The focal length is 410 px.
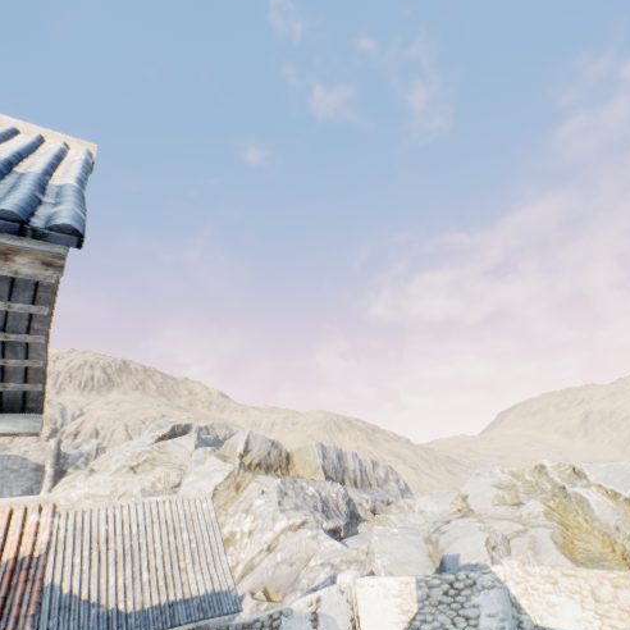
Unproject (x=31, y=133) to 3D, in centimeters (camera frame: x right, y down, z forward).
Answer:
(-331, -214, 508)

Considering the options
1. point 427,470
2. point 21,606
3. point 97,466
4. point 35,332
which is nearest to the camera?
point 35,332

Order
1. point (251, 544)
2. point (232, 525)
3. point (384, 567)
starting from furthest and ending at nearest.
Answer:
point (232, 525)
point (251, 544)
point (384, 567)

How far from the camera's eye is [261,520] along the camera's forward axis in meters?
24.8

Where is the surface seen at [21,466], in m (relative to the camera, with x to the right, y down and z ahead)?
(-26.30, 13.72, 39.68)

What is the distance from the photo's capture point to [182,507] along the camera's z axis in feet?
43.1

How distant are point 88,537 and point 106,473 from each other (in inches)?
1245

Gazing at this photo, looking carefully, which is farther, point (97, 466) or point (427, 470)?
point (427, 470)

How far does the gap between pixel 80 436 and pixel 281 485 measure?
2236 inches

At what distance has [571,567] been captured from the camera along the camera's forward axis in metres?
11.6

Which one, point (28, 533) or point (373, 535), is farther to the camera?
point (373, 535)

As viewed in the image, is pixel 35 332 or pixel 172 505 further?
pixel 172 505

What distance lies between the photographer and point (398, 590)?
562 inches

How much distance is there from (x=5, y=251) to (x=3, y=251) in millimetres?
12

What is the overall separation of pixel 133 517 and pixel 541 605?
1243 cm

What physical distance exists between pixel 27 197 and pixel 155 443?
45.3m

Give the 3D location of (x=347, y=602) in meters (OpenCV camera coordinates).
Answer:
(1.21, 9.99, 14.37)

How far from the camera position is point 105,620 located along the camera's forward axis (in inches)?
386

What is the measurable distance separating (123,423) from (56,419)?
11.9m

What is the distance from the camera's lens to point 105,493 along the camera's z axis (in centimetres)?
3830

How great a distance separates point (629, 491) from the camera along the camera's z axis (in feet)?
50.8

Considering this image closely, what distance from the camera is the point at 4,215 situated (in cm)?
219

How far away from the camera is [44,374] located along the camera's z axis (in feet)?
19.5
